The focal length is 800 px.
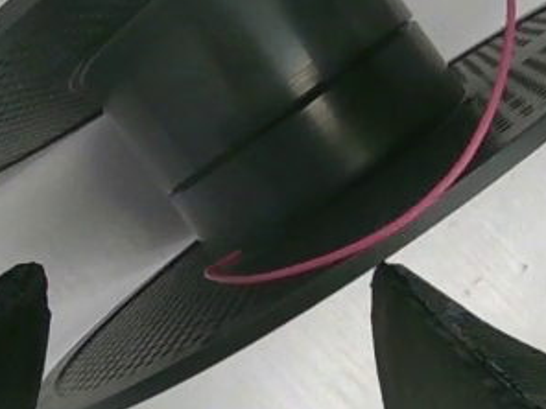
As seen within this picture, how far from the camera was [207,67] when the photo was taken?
15.8 cm

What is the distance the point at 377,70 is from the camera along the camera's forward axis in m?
0.162

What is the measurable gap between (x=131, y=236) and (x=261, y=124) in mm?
153

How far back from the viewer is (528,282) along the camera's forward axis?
335mm

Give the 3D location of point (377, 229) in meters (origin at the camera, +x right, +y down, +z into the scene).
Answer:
(0.017, 0.004, 0.138)

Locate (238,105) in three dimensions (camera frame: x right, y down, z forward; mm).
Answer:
(-7, -20, 160)

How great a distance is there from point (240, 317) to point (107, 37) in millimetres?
64

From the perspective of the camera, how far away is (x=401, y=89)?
0.539 ft

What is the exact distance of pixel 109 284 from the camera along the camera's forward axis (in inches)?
11.80

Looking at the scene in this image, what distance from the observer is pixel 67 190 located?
0.297m

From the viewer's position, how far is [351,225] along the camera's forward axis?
0.480 feet

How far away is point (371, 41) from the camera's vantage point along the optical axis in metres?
0.163

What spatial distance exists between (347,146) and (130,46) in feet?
0.159

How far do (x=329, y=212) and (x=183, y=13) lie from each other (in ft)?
0.158

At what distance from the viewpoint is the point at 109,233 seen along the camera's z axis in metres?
0.300

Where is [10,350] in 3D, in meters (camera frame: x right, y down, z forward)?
(-0.040, 0.022, 0.119)
